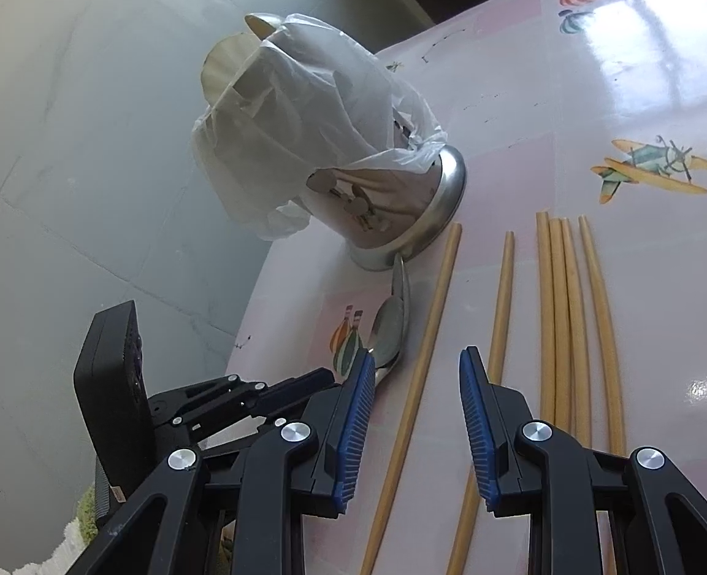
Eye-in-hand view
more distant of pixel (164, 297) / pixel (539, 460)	pixel (164, 297)
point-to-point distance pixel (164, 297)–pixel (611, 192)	637 mm
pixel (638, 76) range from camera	168 mm
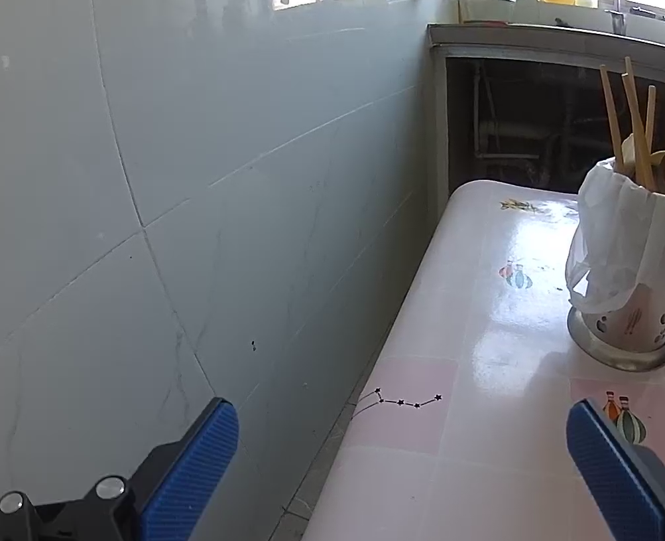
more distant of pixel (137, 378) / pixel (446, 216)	pixel (446, 216)
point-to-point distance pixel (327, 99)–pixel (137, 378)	522 mm
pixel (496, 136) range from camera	1600 mm
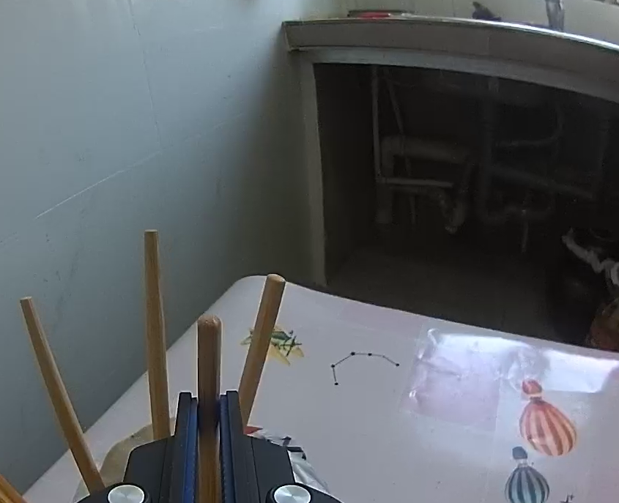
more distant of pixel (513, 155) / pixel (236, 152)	pixel (513, 155)
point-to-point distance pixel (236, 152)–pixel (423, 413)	681 mm
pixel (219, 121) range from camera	841 mm
